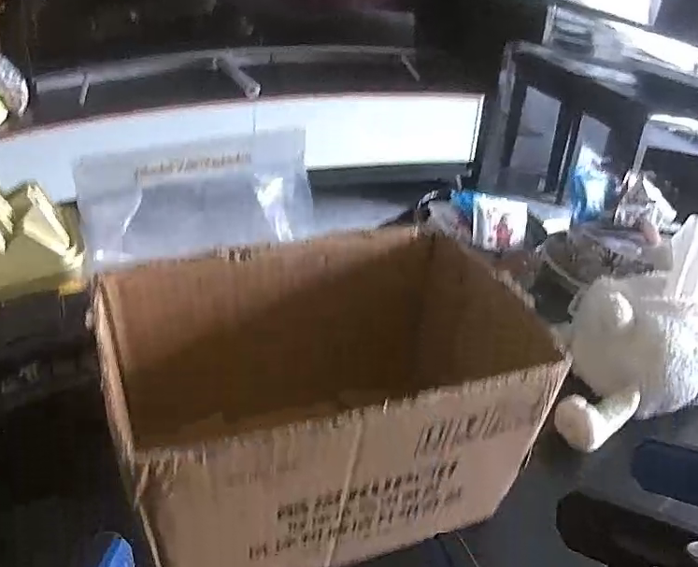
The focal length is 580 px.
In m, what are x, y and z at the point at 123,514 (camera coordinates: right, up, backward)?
(-0.153, -0.154, -0.346)

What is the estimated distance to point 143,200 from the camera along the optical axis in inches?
18.31

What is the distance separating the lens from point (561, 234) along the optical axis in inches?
28.41

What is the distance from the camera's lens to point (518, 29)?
145.4cm

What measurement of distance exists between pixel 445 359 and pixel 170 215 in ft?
0.85

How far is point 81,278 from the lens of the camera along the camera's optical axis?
44.2 cm

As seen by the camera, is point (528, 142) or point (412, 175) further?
point (528, 142)

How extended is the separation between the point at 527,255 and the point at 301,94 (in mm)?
992

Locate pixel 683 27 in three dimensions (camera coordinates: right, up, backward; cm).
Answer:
(134.8, 108.7, -186.5)

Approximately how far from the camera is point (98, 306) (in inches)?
11.60

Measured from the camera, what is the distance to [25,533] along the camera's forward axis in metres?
0.32

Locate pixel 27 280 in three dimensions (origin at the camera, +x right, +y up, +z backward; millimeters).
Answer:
(-255, 11, -411)

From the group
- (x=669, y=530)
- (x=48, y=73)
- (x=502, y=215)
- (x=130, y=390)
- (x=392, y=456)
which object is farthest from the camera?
(x=48, y=73)

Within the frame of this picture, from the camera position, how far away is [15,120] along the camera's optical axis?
4.050 ft

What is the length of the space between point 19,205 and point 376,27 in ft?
4.91

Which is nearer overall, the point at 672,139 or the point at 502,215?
the point at 502,215

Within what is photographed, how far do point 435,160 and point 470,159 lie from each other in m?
0.12

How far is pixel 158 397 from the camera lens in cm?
37.8

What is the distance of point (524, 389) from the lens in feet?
0.93

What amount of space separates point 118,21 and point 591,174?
1281 mm

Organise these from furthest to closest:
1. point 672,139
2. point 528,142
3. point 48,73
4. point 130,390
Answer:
point 528,142, point 672,139, point 48,73, point 130,390

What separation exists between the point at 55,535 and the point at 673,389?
0.52 meters

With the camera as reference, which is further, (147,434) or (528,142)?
(528,142)
